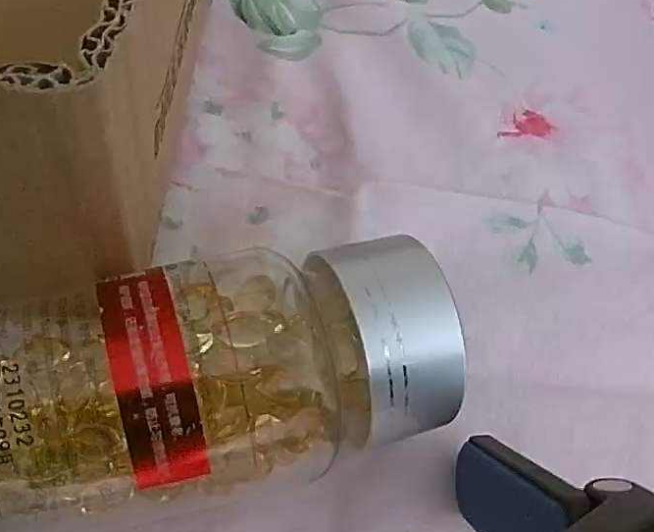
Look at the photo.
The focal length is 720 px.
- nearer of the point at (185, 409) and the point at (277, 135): The point at (185, 409).
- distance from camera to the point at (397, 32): 219 millimeters.
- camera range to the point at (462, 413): 160 millimeters.
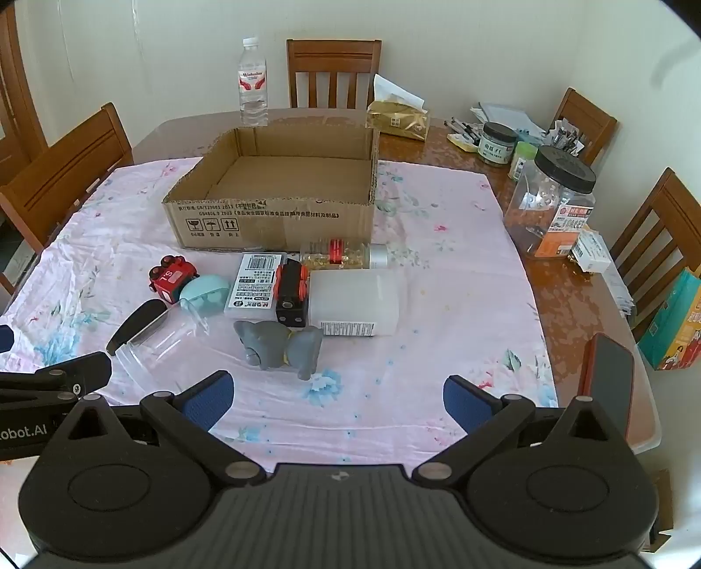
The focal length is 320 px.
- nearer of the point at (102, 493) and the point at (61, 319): The point at (102, 493).
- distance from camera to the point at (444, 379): 291 millimeters.
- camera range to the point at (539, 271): 388 millimeters.
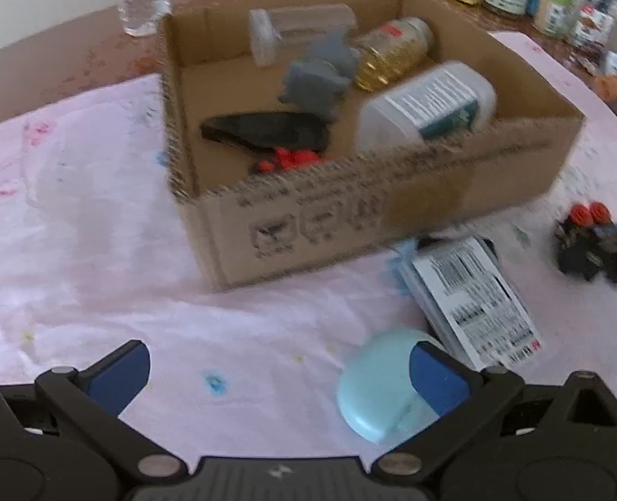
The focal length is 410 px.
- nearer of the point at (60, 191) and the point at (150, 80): The point at (60, 191).
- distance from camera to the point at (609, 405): 70 millimeters.
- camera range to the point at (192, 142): 268 millimeters.
